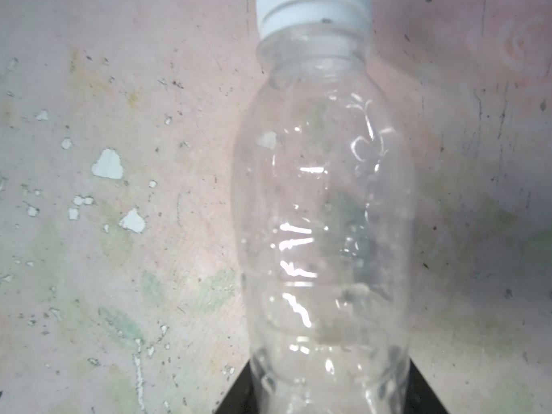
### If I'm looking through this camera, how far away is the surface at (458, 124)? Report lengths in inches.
4.8in.

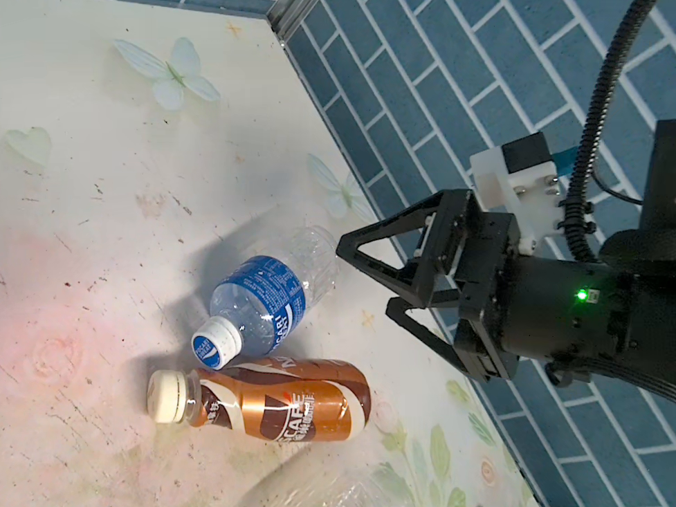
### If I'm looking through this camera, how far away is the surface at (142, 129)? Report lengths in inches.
15.8in.

